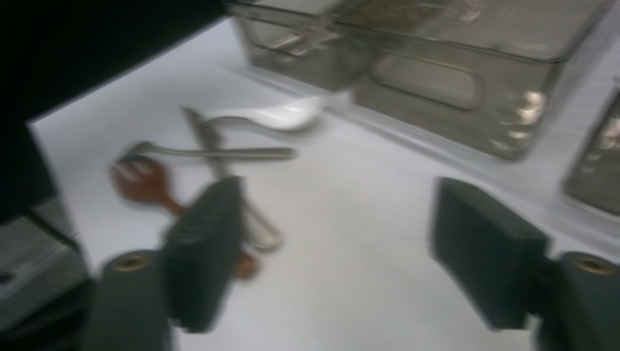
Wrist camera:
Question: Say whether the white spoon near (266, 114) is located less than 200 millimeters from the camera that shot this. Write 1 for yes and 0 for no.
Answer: 0

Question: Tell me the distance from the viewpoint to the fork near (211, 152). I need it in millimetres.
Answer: 285 millimeters from the camera.

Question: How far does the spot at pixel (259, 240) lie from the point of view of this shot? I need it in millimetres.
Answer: I'd say 216 millimeters.

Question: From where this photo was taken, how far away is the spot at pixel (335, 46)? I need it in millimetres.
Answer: It's about 276 millimeters away.

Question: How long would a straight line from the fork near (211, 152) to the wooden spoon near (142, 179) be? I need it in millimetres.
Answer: They're about 61 millimeters apart.

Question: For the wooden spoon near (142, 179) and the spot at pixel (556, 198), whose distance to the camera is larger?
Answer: My answer is the wooden spoon near (142, 179).

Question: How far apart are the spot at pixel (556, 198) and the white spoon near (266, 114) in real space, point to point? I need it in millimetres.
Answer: I'd say 228 millimeters.

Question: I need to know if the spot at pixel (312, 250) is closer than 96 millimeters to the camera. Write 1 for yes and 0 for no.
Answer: 0

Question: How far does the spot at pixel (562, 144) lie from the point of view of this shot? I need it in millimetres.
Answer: Looks like 216 millimeters.

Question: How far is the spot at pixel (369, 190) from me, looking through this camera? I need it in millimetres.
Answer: Its depth is about 228 millimeters.

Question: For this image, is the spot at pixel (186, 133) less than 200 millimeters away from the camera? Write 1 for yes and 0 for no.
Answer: 0

